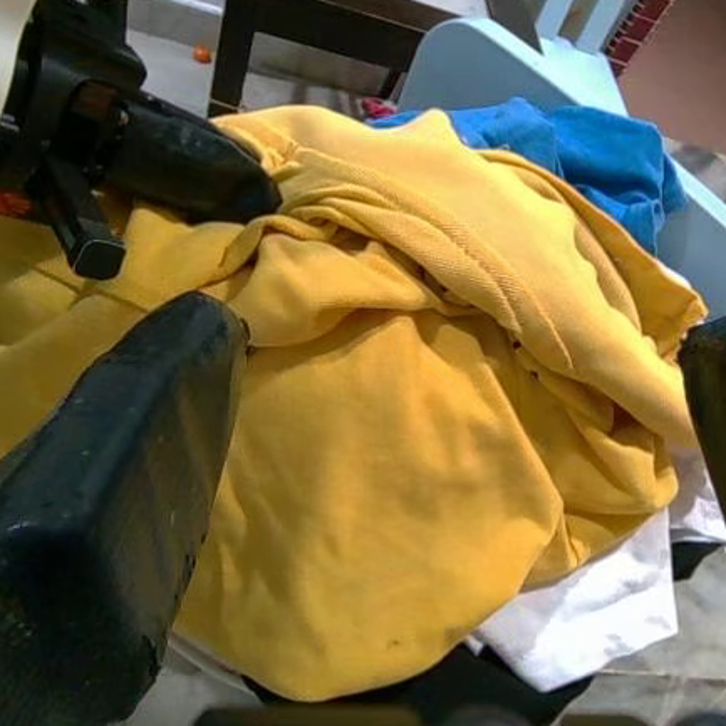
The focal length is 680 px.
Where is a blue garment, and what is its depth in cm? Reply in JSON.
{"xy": [607, 155], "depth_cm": 39.7}
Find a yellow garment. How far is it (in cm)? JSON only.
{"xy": [461, 389], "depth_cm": 21.9}
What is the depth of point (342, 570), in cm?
20.7
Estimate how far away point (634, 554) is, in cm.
28.2
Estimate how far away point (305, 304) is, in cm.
19.2
